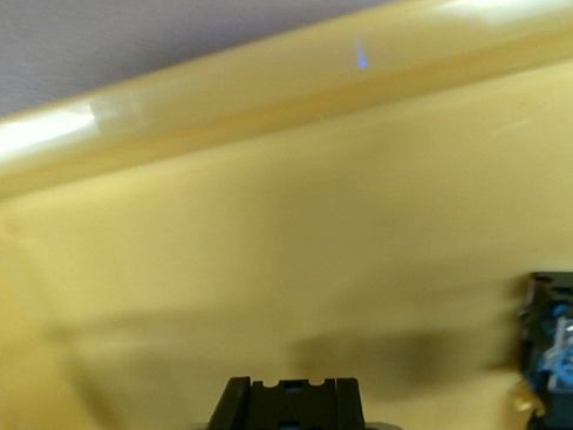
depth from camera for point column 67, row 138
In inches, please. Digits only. 5.3
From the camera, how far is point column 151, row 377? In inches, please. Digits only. 7.3
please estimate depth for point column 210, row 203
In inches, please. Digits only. 6.1
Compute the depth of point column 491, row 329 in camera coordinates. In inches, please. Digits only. 5.9
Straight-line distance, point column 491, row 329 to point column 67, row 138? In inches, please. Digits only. 5.8
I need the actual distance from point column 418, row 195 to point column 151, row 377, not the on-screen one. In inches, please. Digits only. 5.1
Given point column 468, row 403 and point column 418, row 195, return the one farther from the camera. point column 468, row 403
